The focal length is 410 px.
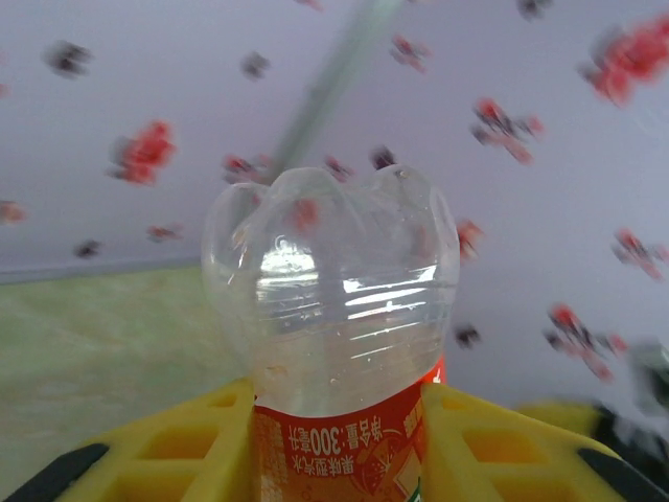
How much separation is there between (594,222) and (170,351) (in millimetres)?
668

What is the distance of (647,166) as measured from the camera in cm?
55.0

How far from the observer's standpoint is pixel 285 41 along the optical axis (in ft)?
2.193

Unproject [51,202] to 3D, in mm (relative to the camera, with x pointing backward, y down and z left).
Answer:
(-586, -70, 407)

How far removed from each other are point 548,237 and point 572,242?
33 mm

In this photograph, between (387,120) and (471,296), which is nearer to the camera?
(471,296)

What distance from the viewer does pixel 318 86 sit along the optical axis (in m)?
0.793

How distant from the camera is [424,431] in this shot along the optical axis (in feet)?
0.249

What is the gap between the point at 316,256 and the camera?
0.341ft

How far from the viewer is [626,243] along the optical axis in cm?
56.7

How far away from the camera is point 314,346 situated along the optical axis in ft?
0.303

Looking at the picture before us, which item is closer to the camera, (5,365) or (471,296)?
(5,365)

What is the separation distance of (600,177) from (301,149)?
0.529 m

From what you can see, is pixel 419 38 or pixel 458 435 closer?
pixel 458 435

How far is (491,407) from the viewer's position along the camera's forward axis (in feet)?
0.252

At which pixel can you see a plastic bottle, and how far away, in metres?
[335,282], 0.101 metres

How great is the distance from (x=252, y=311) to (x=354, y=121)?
0.732 metres

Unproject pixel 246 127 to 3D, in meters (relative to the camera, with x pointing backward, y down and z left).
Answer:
(-0.740, -0.223, 0.160)
